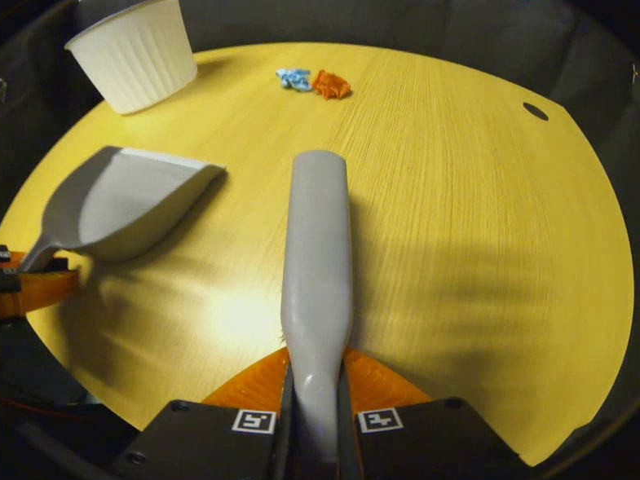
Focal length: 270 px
closer to viewer the orange scrap @ (330, 85) vs the small broom @ (317, 266) ... The small broom
the spot at (204, 213) depth from viewpoint ... 21.4 centimeters
how much farther the spot at (522, 173) is than the spot at (364, 316) ... 5.0 centimeters
